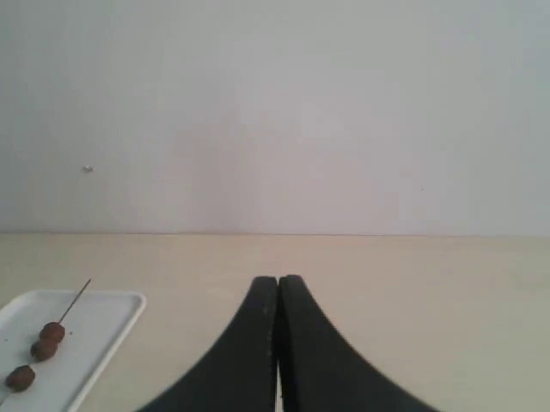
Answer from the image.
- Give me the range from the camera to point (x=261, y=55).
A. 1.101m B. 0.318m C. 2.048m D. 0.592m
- D.
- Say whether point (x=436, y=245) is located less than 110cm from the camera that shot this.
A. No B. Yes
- B.
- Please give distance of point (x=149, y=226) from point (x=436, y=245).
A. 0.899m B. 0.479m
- B.
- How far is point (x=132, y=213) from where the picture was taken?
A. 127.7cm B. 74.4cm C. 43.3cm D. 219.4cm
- B.
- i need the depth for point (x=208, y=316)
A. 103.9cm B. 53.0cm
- B.
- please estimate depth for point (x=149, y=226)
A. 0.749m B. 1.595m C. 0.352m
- A.
